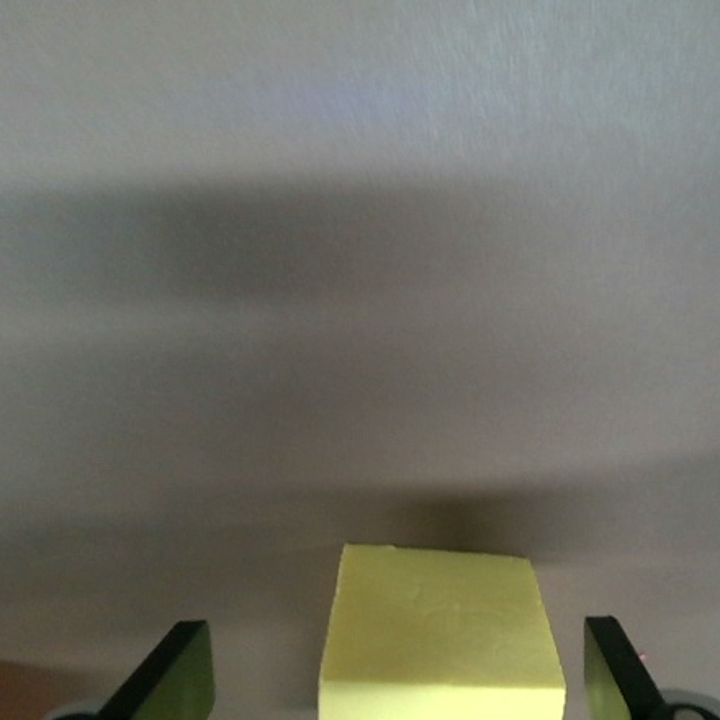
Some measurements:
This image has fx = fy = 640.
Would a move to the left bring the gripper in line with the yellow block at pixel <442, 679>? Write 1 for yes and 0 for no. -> 0
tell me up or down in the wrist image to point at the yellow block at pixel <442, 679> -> down
